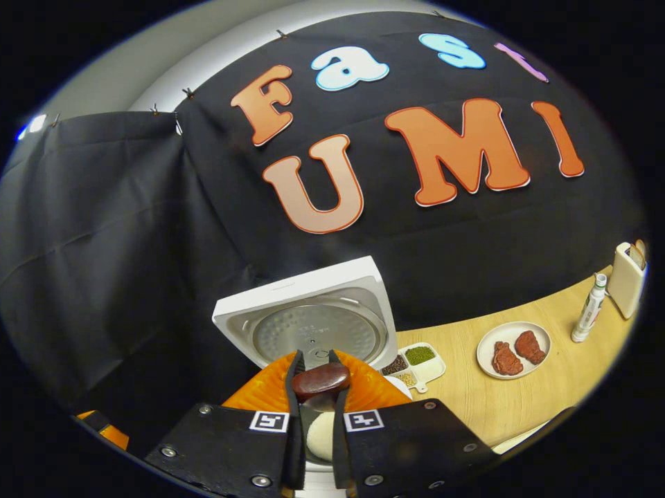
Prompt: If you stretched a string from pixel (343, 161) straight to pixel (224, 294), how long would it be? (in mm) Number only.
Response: 696

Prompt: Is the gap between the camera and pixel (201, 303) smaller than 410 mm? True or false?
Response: False.

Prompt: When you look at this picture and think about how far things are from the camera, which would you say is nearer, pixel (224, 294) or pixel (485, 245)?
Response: pixel (485, 245)

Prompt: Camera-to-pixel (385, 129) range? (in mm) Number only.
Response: 551

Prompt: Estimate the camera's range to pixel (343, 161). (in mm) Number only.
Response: 635

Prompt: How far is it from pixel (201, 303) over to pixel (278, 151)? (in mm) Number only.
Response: 669

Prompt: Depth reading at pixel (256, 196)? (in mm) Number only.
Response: 808

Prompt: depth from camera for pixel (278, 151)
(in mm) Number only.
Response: 690

